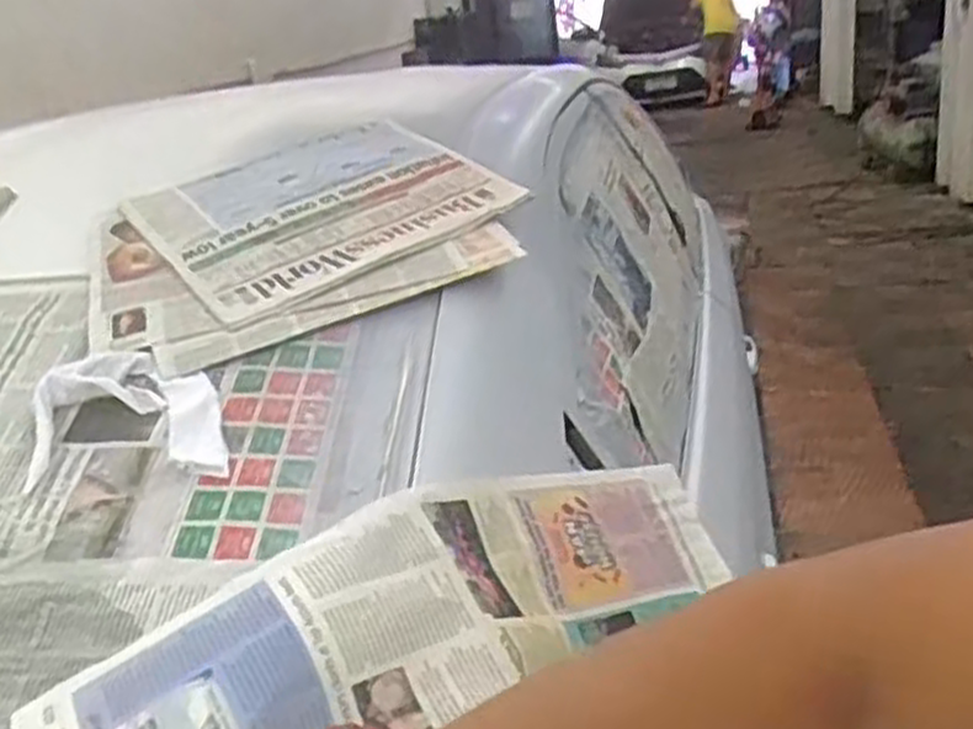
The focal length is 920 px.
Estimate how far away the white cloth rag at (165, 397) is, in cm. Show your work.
Opposite edges: (34, 428), (221, 412)
Real span ≈ 13.9 cm
Apparent span = sqrt((221 - 34)^2 + (428 - 412)^2) = 188 px
Depth = focal length * real span / apparent span = 920 * 13.9 / 188 = 68.0 cm
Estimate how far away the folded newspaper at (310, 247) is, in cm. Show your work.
Opposite edges: (90, 337), (530, 191)
Real span ≈ 43.5 cm
Apparent span = sqrt((530 - 90)^2 + (337 - 191)^2) = 464 px
Depth = focal length * real span / apparent span = 920 * 43.5 / 464 = 86.2 cm
